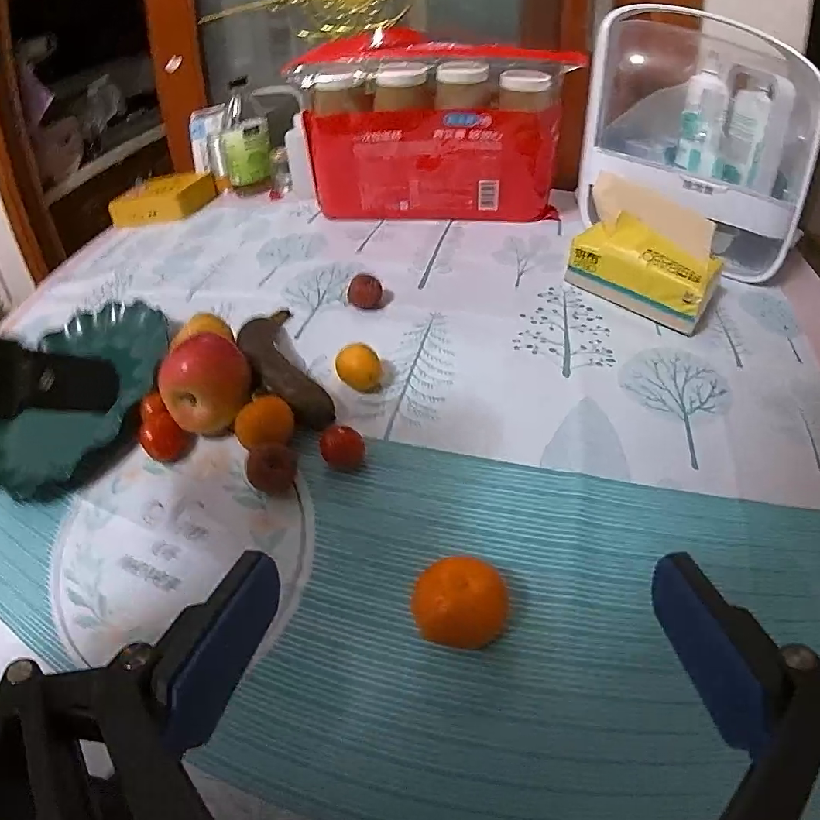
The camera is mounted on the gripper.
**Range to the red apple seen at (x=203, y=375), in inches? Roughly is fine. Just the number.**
11

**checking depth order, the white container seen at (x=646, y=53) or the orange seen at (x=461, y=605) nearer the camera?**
orange

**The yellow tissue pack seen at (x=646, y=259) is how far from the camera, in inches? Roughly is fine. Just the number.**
15

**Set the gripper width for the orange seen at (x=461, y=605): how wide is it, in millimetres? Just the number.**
45

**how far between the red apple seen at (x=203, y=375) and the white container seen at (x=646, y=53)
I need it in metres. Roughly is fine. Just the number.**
0.53

